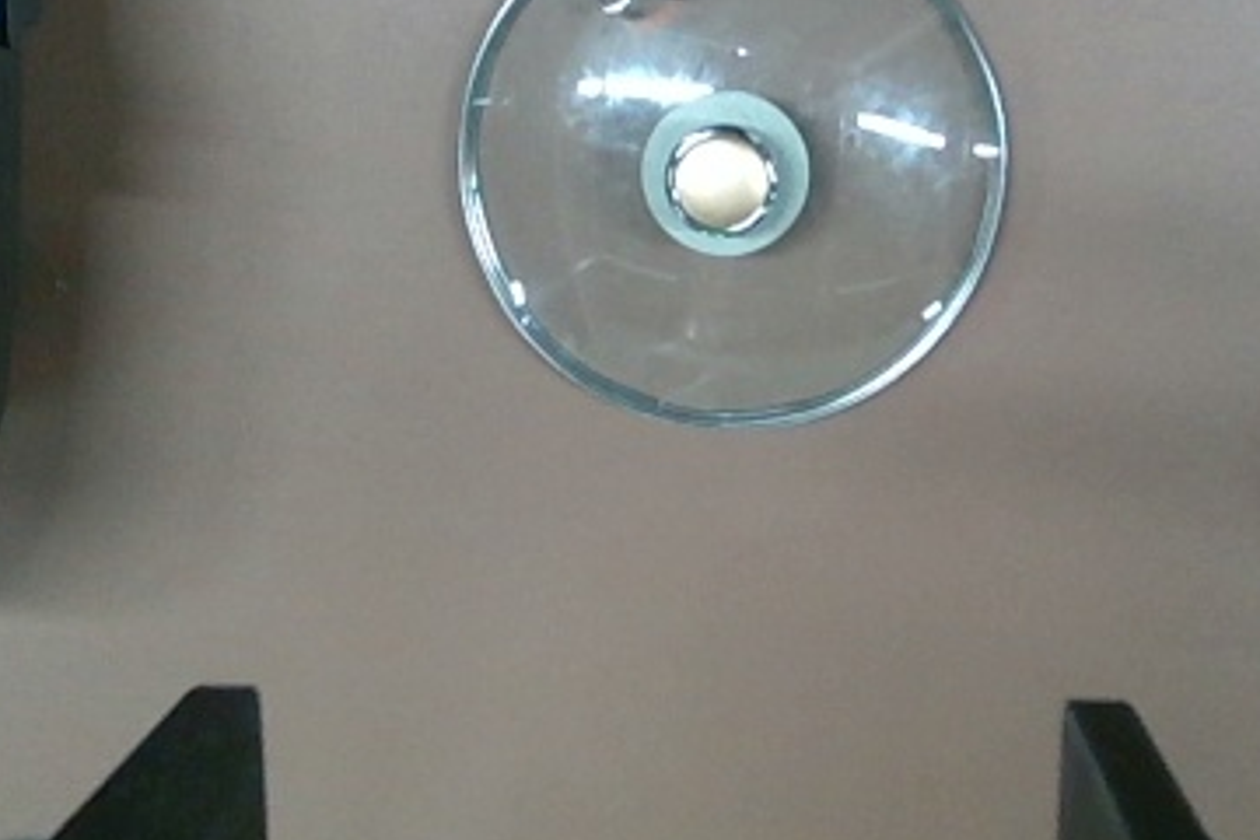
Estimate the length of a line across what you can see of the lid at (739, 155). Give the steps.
Physical size: about 24.0 cm
Endpoints: (463, 155), (1006, 155)
Size in the image = 1006 - 463 = 543 px
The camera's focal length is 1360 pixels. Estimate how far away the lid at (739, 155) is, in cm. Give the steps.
Depth = focal length * physical size / size in the image = 1360 * 24.0 / 543 = 60.1 cm
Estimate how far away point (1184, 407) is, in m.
0.622
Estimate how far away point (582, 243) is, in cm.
61.0
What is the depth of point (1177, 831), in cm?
12.0
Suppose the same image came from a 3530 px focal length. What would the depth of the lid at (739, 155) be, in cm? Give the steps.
Depth = focal length * physical size / size in the image = 3530 * 24.0 / 543 = 156.0 cm
